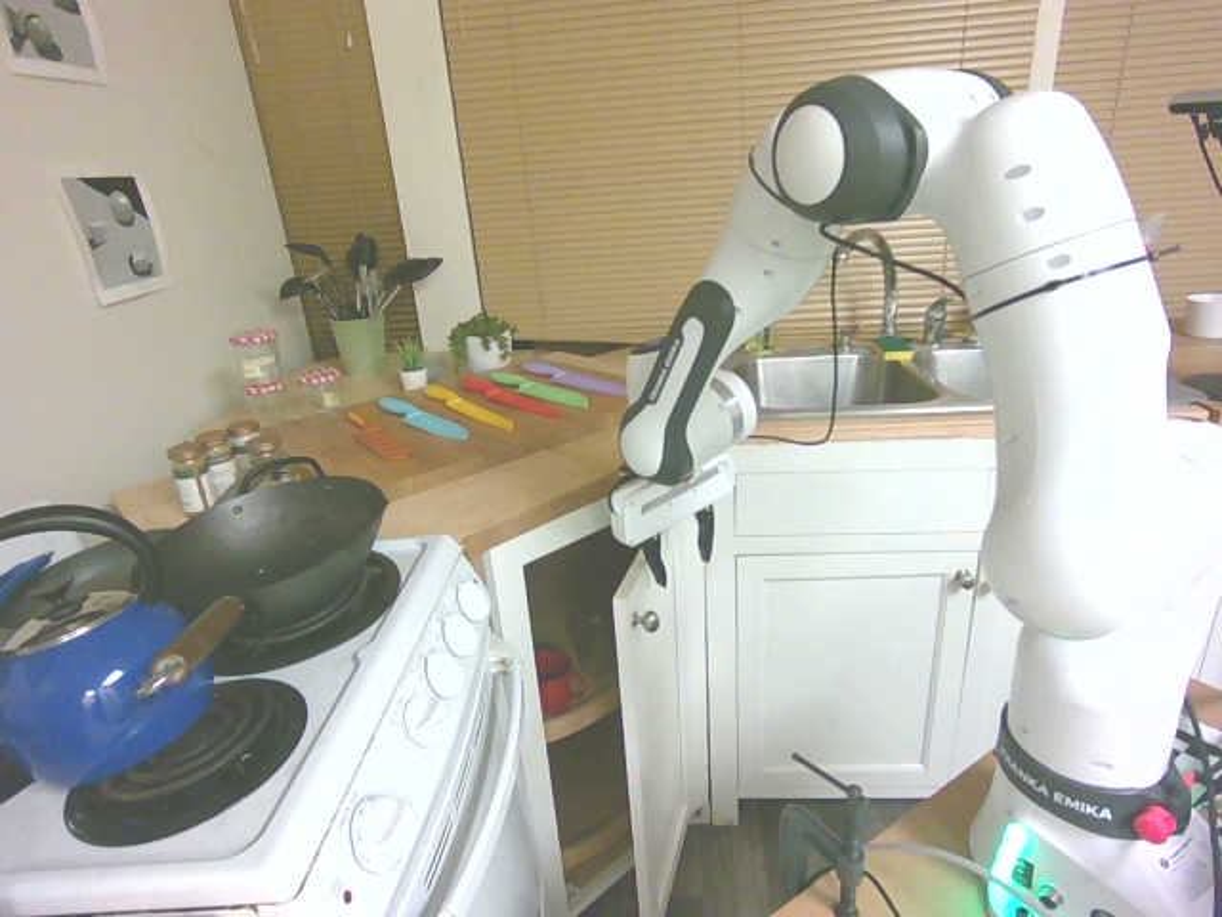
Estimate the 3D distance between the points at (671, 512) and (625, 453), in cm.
19.4
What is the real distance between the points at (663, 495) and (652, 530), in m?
0.05
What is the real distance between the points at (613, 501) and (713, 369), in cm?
28.4
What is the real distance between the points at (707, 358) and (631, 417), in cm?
13.5
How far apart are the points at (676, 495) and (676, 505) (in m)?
0.01
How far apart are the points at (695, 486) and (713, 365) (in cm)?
31.2
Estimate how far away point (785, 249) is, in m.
0.69
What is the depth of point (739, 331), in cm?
74.3
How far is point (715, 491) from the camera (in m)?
1.07
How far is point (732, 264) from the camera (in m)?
0.73
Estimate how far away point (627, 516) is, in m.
0.99
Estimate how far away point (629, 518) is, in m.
0.99
